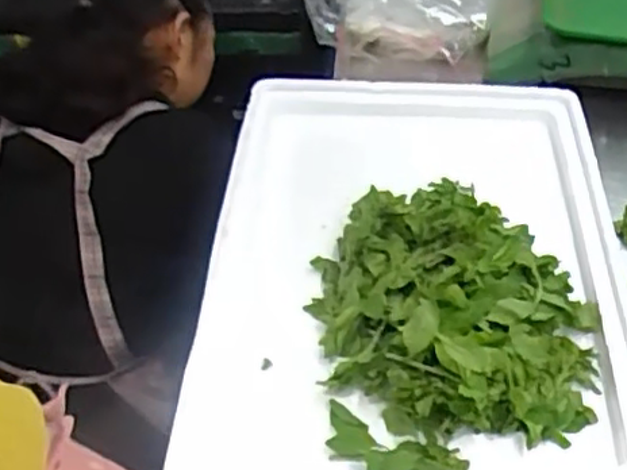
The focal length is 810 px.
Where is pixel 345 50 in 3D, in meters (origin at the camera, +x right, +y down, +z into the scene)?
(0.043, -0.232, 1.030)

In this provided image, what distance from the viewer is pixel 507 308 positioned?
0.614 meters

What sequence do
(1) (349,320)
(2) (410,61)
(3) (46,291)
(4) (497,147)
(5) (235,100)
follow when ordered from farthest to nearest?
(5) (235,100), (3) (46,291), (2) (410,61), (4) (497,147), (1) (349,320)

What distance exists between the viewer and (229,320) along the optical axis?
0.714 meters

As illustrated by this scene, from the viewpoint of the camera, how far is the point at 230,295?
729 mm

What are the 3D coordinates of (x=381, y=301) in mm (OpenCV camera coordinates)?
(59, 56, 678)

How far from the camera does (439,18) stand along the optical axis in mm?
1035

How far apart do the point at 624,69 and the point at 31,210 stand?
2.567 feet

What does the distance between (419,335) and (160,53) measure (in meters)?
0.663

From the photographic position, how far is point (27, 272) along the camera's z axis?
1.198 m

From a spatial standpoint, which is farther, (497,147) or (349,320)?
(497,147)

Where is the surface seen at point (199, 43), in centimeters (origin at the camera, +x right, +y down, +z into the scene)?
(-14.7, -25.6, 112.5)

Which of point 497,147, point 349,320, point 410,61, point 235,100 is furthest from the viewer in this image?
point 235,100

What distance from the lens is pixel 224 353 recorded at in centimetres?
69.1

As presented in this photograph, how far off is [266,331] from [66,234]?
524 mm

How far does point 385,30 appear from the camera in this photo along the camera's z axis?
1.025m

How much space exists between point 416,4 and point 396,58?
7.8cm

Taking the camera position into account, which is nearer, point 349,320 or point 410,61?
point 349,320

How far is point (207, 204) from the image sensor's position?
1.091 meters

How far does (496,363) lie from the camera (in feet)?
1.949

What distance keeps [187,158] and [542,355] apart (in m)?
0.606

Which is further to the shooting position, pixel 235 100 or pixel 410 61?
pixel 235 100

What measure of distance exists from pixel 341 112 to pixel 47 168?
1.348 feet
